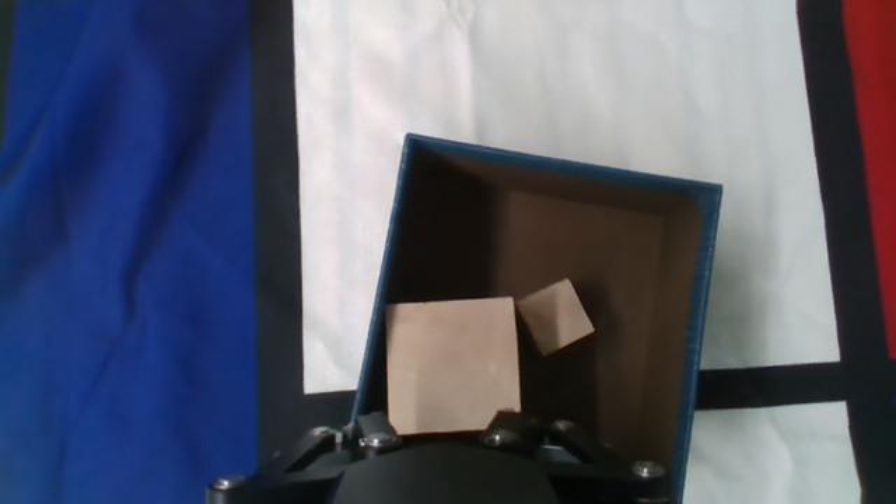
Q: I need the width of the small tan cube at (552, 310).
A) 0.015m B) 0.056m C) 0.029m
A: C) 0.029m
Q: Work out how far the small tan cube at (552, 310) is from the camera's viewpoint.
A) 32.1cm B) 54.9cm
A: A) 32.1cm
